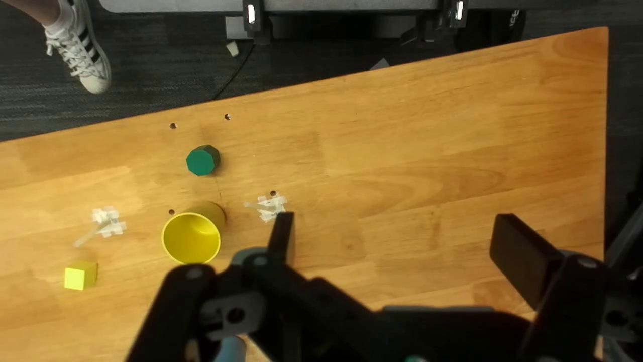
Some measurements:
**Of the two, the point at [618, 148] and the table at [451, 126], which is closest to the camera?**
table at [451, 126]

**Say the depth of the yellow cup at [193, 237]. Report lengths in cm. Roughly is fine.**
56

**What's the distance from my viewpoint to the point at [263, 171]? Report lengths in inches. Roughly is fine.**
22

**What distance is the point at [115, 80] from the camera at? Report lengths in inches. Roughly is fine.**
47

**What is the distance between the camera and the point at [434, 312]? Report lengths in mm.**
96

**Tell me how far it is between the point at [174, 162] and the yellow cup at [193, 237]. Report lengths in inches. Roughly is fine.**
5

